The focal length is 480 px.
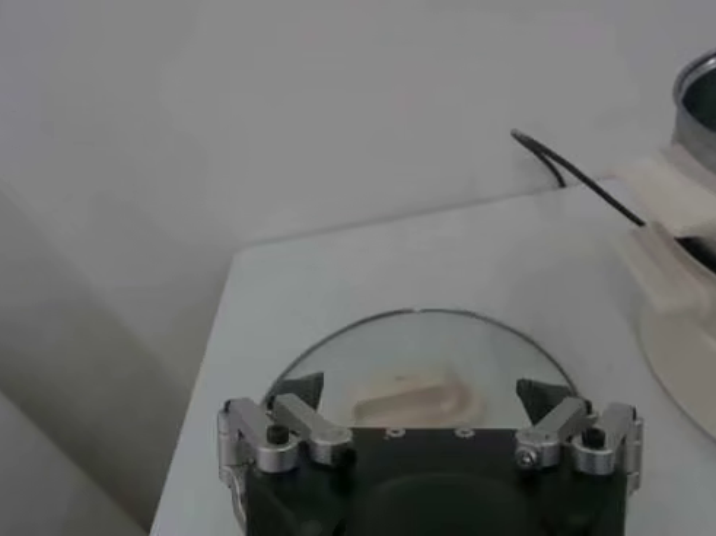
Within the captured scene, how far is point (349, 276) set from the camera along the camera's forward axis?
556mm

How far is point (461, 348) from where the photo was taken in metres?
0.432

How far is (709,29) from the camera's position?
0.509 meters

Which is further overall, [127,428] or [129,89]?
[127,428]

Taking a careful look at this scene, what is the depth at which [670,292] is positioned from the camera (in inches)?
11.00

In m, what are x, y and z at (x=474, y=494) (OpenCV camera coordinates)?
(0.033, 0.065, 0.134)

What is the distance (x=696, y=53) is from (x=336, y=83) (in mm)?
418

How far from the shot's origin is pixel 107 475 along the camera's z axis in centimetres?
93.4

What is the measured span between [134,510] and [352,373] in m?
0.827

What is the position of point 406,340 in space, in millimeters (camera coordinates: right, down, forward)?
(47, 68, 454)

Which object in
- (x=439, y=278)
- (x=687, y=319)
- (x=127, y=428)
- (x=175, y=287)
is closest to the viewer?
(x=687, y=319)

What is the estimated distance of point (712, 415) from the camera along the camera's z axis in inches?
12.10

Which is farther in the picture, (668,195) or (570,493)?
(668,195)

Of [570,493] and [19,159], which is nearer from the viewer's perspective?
[570,493]

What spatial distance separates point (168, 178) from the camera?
594 mm

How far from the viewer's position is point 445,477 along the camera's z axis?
0.142 meters

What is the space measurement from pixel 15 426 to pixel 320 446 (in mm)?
631

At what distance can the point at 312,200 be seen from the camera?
0.615 m

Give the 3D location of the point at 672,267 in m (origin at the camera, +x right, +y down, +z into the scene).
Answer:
(0.202, -0.001, 0.291)

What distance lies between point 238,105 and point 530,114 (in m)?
0.337

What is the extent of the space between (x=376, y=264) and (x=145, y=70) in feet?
1.056

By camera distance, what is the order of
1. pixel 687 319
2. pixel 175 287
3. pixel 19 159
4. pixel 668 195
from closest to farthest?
pixel 668 195, pixel 687 319, pixel 19 159, pixel 175 287

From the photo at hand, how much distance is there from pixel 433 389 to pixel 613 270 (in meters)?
0.264
